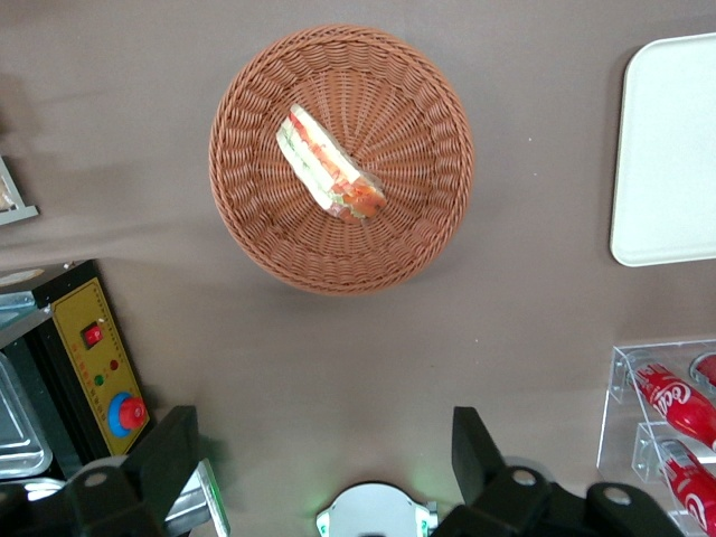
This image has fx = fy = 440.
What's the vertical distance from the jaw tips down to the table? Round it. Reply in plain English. The drop is 41 cm.
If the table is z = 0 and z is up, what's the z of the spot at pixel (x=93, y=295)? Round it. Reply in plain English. It's 3 cm up.
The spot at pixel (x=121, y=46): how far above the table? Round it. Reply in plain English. Its height is 0 cm.
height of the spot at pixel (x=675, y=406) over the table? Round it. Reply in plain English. It's 11 cm up.
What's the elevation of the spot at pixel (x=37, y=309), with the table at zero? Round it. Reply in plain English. Its height is 12 cm.
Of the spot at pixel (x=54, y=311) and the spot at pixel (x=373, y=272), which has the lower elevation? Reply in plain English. It's the spot at pixel (x=373, y=272).
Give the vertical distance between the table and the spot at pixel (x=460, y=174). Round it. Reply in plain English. It's 5 cm up.
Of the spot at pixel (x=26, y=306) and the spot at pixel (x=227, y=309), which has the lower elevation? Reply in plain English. It's the spot at pixel (x=227, y=309).
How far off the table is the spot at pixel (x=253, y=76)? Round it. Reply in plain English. Its height is 5 cm.
